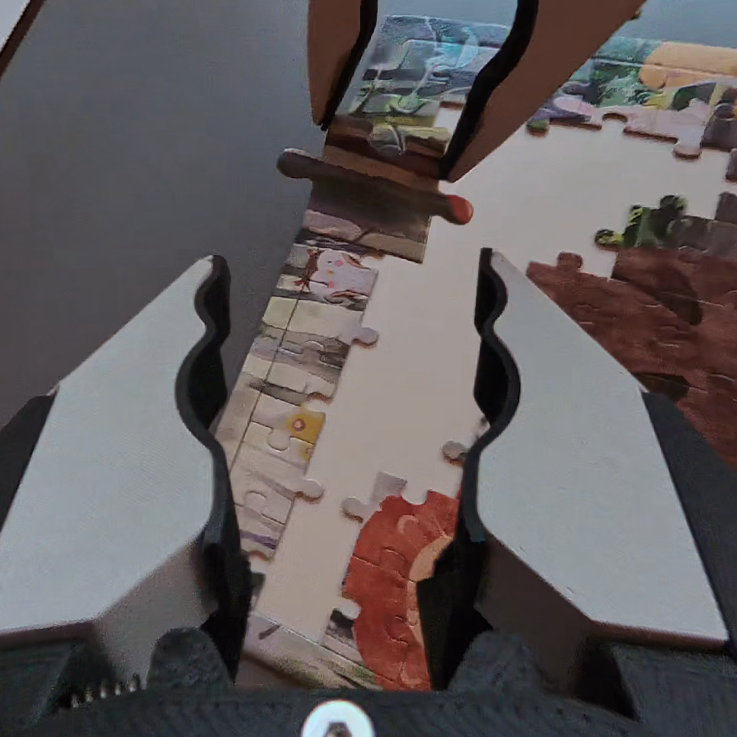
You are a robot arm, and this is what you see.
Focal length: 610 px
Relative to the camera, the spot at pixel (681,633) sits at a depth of 6.5 cm.
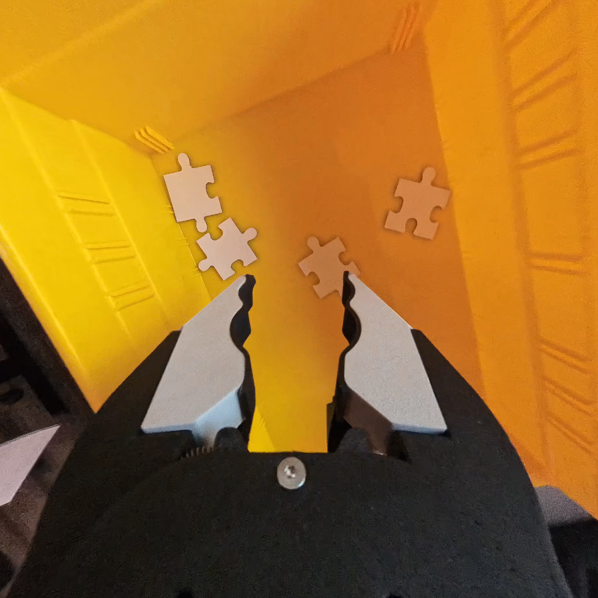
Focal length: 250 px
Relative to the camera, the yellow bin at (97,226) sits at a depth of 12.1 cm.
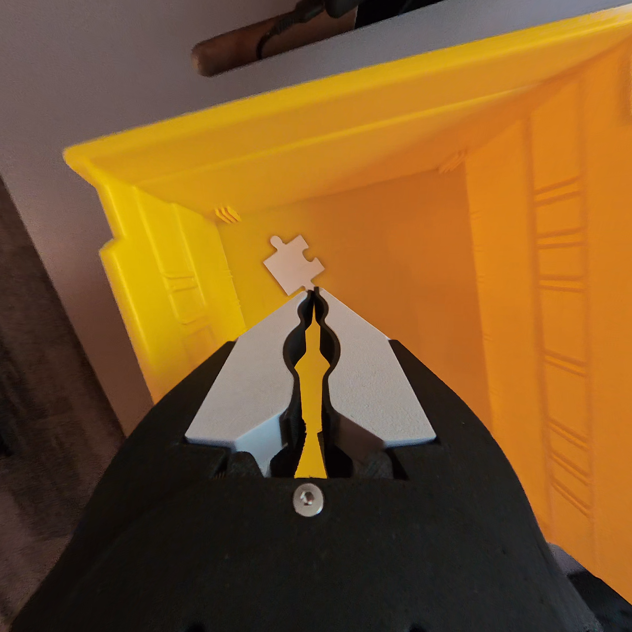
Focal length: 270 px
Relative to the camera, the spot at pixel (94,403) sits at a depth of 99.8 cm.
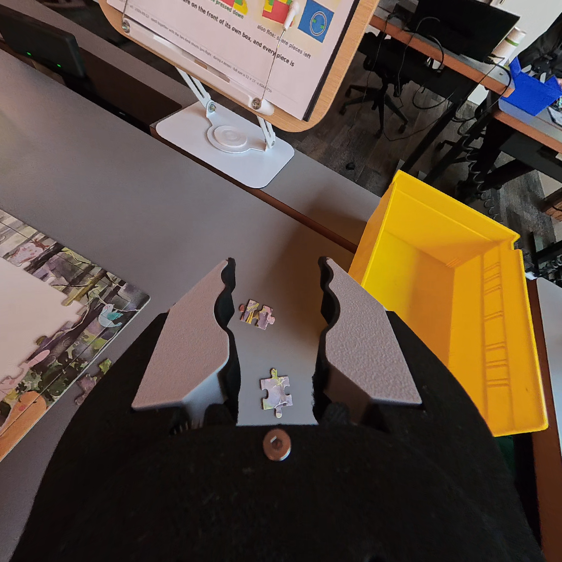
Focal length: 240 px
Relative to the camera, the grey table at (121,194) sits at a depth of 34.1 cm.
